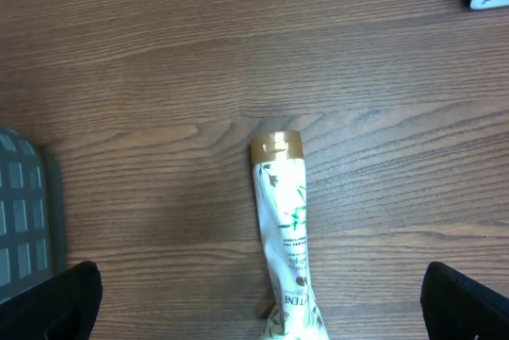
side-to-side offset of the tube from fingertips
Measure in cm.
right 3.3
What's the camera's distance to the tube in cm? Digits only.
25.1
